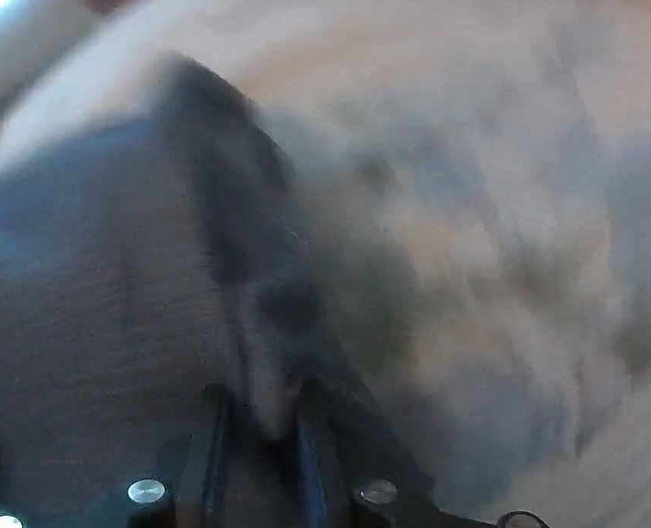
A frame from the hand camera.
<question>Is it the spot at pixel column 553, row 260 or the spot at pixel column 591, row 90 that's farther from the camera?</question>
<answer>The spot at pixel column 591, row 90 is farther.</answer>
<question>How far is the spot at pixel column 597, row 208 from me, looking through this camera (millimetres)?</question>
<answer>Depth: 158 millimetres.</answer>
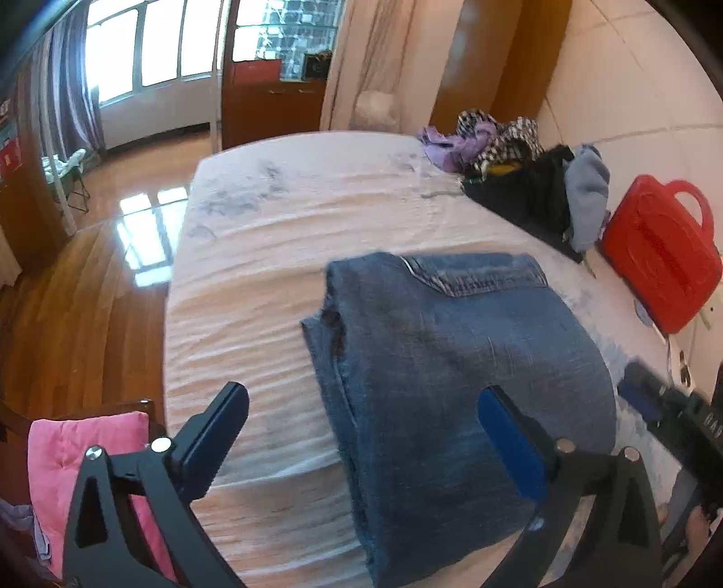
<question>Is it the spot at pixel column 209, row 343 or the spot at pixel column 358, row 107 that's farther from the camera?</question>
<answer>The spot at pixel column 358, row 107 is farther.</answer>
<question>How far is the spot at pixel column 338, row 124 from me, looking through this camera (millimetres)?</question>
<answer>Depth: 1373 millimetres.</answer>
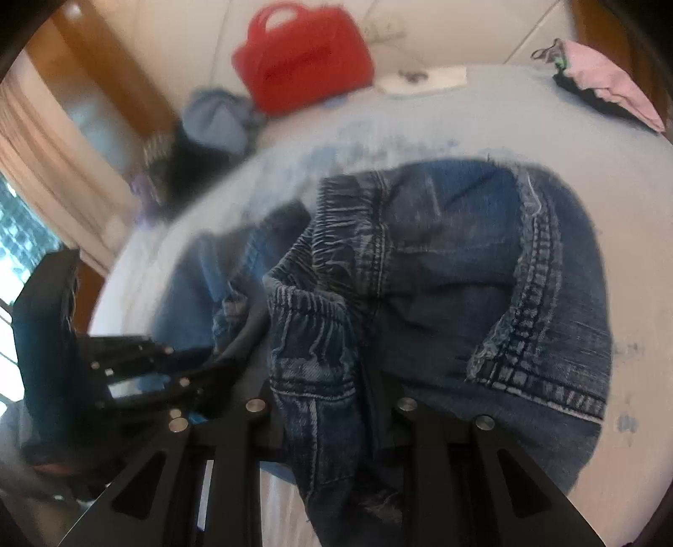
<question>Is it the spot at pixel column 134, row 259 or the spot at pixel column 197, row 338 that's farther from the camera?</question>
<answer>The spot at pixel column 134, row 259 is farther.</answer>
<question>How far is the spot at pixel column 123, row 205 from me, looking through this camera (millimetres)?</question>
<answer>Depth: 1151 millimetres.</answer>
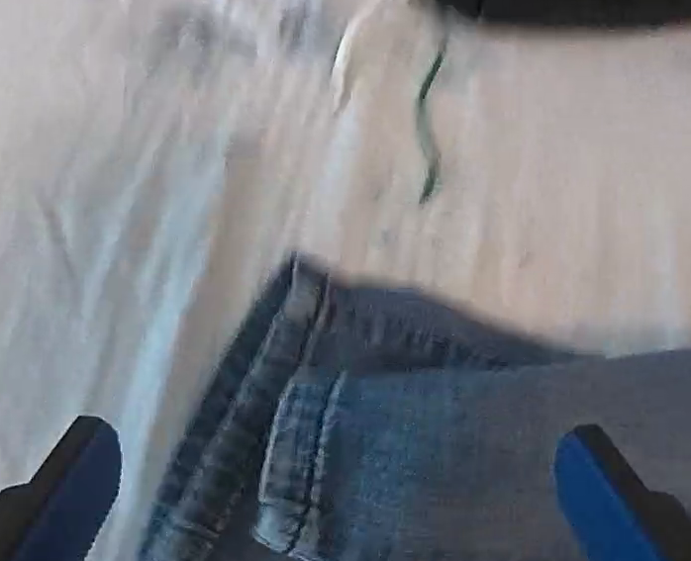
<question>Is it the spot at pixel column 165, row 433 or the spot at pixel column 250, row 56 that's farther from the camera?</question>
<answer>The spot at pixel column 250, row 56 is farther.</answer>
<question>How far is the spot at pixel column 135, row 309 from me, looking through this camera (millimetres)?</question>
<answer>Depth: 204 millimetres.</answer>
